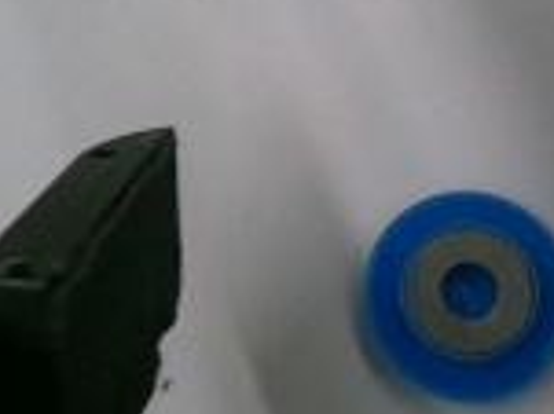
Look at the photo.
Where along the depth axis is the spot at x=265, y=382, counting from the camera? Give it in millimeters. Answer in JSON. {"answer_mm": 120}
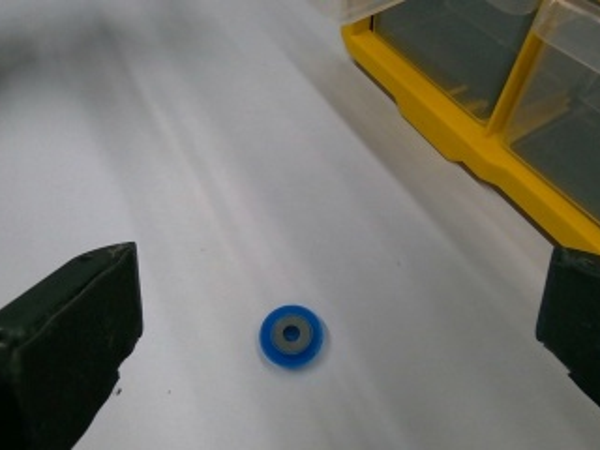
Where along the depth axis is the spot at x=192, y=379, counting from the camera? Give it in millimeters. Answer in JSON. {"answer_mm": 184}
